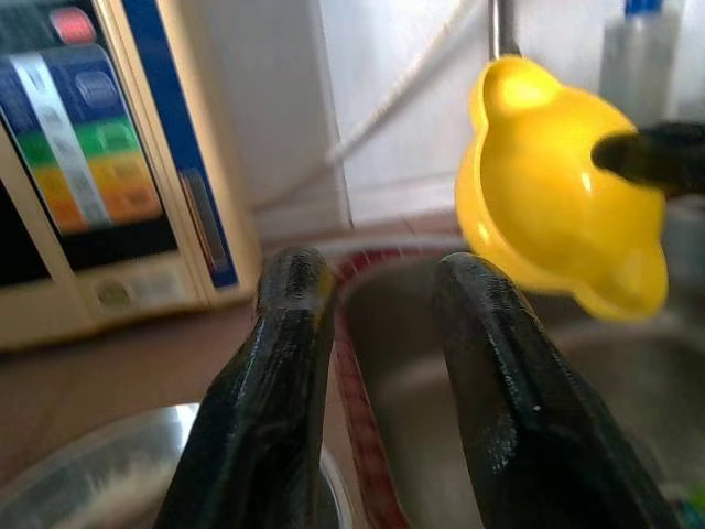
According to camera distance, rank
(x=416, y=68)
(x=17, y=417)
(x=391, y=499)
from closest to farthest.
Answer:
(x=391, y=499), (x=17, y=417), (x=416, y=68)

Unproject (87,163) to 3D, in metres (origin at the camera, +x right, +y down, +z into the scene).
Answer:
(-0.169, -0.063, 0.275)

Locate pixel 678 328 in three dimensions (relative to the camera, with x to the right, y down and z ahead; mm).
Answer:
(357, 73, 485)

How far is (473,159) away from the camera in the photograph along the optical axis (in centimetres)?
23.0

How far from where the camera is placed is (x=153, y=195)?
0.956ft

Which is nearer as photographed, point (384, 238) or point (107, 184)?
point (107, 184)

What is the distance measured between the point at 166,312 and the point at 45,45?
182 millimetres

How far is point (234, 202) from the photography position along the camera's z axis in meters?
0.314

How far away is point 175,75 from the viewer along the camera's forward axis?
270mm

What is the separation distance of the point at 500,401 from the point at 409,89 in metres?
0.447

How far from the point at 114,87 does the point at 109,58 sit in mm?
16

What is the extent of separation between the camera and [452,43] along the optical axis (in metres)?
0.449

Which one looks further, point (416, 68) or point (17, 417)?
point (416, 68)

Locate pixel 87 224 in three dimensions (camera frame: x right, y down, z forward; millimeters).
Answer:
(-176, -26, 288)

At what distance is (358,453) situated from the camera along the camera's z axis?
219mm

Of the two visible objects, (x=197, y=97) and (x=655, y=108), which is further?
(x=655, y=108)

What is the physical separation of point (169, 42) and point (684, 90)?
56.8cm

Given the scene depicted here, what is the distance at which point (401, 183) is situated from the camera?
1.633 ft

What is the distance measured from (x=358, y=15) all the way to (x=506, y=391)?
17.71 inches

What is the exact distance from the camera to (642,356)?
18.75 inches

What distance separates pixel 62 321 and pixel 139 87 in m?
0.171

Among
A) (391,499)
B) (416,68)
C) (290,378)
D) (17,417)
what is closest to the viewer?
(290,378)

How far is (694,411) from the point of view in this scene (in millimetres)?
415
